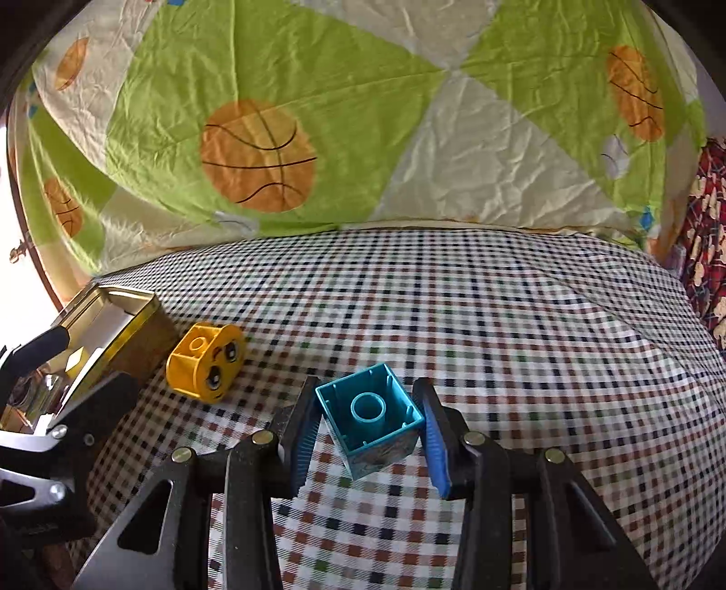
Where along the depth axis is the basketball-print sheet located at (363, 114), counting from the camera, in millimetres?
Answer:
250
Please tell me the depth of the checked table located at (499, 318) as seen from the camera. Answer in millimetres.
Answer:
214
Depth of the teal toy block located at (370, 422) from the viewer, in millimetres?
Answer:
96
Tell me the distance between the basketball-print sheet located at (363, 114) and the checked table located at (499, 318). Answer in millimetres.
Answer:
253
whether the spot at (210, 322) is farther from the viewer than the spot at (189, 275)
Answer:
No.
